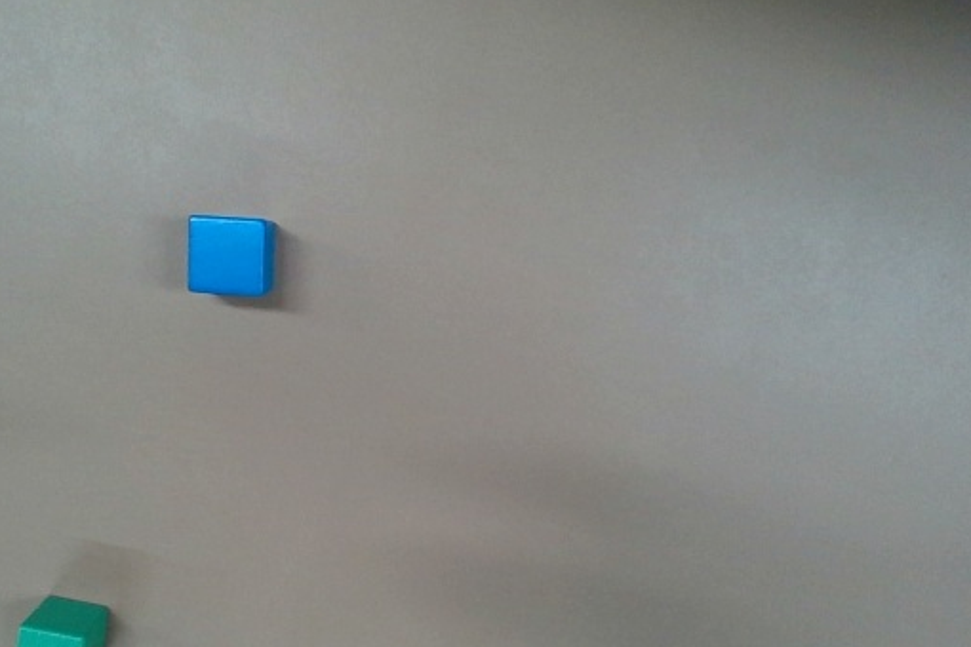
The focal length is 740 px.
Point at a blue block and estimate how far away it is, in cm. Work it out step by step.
Location: (233, 255)
Edges: (187, 256), (275, 256)
Size in the image = 275 - 187 = 88 px
Real size ≈ 5.7 cm
Depth = focal length * real size / size in the image = 740 * 5.7 / 88 = 47.9 cm
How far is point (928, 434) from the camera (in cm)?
55.7
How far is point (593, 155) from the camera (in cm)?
51.3
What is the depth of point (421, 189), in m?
0.52
